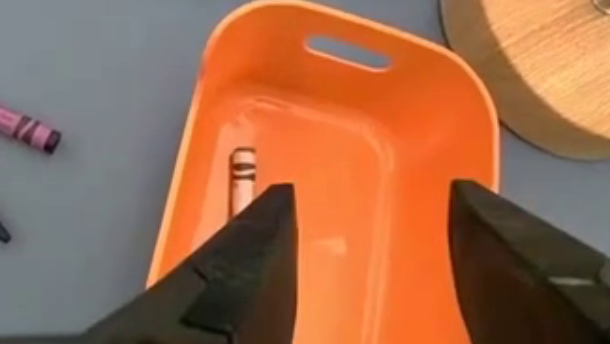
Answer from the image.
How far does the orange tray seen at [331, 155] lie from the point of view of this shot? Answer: 25.0cm
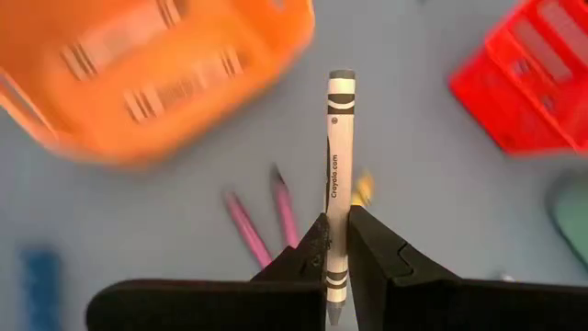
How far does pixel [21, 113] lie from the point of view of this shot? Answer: 11.7cm
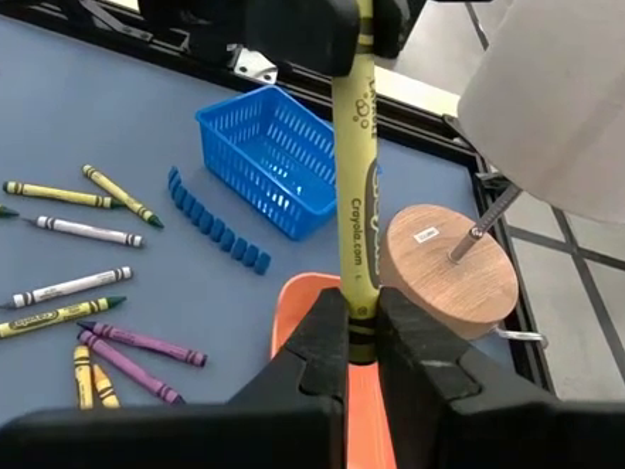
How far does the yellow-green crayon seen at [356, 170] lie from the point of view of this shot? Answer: 9.2cm
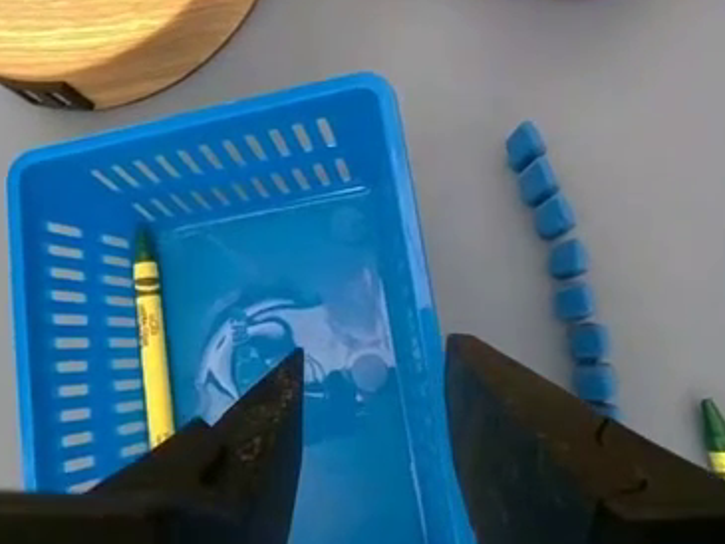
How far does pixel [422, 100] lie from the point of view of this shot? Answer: 22.1cm
